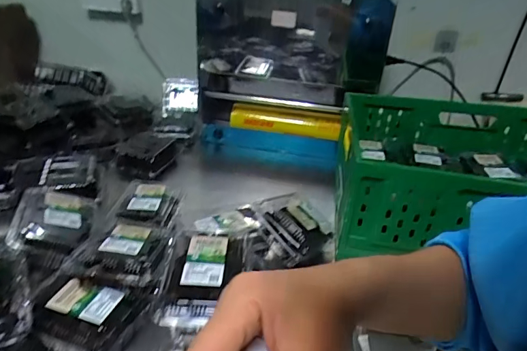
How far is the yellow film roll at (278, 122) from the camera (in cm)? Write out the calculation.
Edges: (230, 114), (340, 128)
Physical span ≈ 33.4 cm
Span in pixels = sqrt((340 - 230)^2 + (128 - 114)^2) = 111 px
Focal length ≈ 390 px
Depth = focal length * physical span / span in pixels = 390 * 33.4 / 111 = 117.4 cm
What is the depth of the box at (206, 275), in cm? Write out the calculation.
Edges: (193, 231), (193, 332)
Physical span ≈ 14.8 cm
Span in pixels = 332 - 231 = 101 px
Depth = focal length * physical span / span in pixels = 390 * 14.8 / 101 = 57.1 cm
